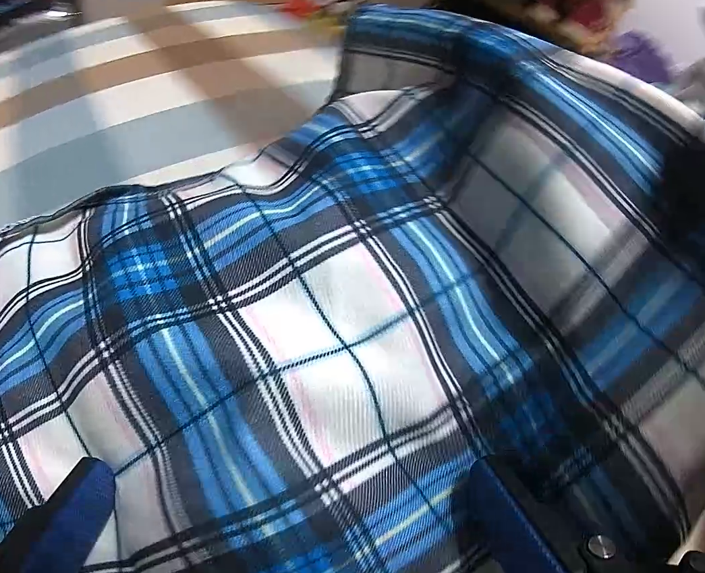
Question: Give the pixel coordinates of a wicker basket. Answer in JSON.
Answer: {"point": null}

